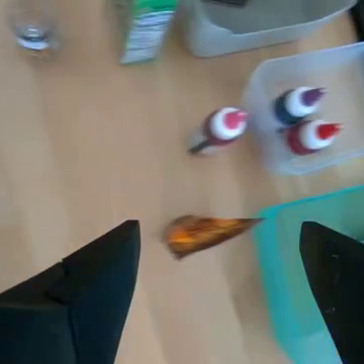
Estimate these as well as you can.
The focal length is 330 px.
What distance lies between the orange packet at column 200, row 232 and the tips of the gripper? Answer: Around 18.6 cm.
